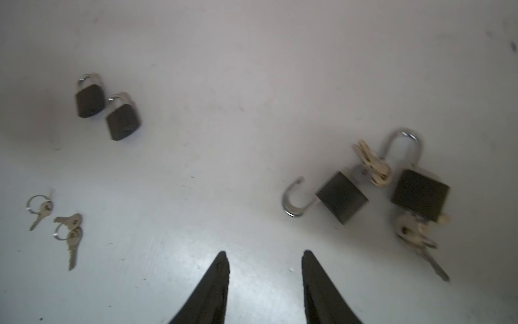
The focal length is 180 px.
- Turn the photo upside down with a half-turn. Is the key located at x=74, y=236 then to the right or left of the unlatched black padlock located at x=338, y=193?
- right
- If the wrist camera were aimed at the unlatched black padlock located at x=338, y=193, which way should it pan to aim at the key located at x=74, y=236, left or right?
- left
